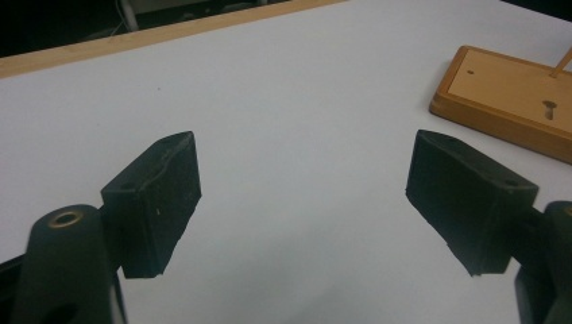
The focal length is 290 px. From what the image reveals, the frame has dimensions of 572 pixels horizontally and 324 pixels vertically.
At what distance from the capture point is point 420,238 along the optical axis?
0.596 ft

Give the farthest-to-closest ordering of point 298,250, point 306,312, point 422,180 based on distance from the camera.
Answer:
point 298,250, point 306,312, point 422,180

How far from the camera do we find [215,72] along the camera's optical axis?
1.011ft

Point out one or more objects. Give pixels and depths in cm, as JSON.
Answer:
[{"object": "board", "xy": [513, 95], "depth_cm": 26.3}]

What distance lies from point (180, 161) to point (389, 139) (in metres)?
0.198

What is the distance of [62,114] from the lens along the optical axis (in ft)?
0.819

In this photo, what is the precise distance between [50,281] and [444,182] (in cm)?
9.9

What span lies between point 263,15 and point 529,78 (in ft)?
1.102

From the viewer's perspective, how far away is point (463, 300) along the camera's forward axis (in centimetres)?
15.7

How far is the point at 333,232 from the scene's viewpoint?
0.597ft

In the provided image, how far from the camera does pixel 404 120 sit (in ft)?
0.869

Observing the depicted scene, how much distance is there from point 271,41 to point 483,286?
0.327 m

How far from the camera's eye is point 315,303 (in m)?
0.152

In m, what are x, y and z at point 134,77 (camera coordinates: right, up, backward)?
(-0.153, 0.085, -0.294)

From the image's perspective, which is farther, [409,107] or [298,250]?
[409,107]

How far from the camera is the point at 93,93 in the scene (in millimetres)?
272

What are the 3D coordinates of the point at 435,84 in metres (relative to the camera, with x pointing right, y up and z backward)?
(0.159, 0.083, -0.310)

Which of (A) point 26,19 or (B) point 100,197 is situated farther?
(A) point 26,19
